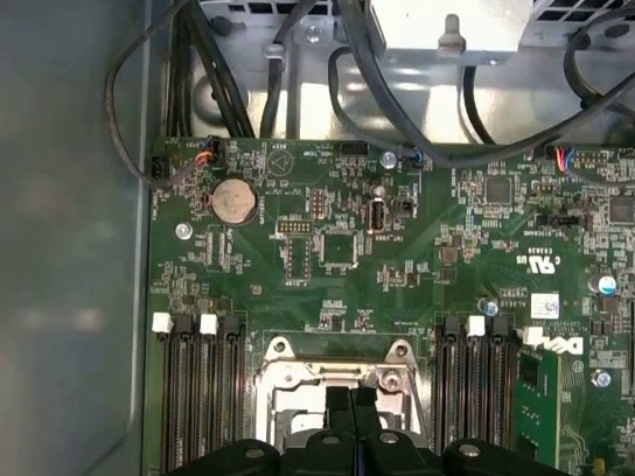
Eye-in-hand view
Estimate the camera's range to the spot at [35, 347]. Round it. 0.14 metres.
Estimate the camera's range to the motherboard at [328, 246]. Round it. 0.21 metres.
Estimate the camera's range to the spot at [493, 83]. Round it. 0.23 metres.
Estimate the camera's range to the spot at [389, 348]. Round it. 0.21 metres.
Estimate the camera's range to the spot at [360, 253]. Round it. 0.21 metres.
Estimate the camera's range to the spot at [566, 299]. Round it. 0.21 metres.
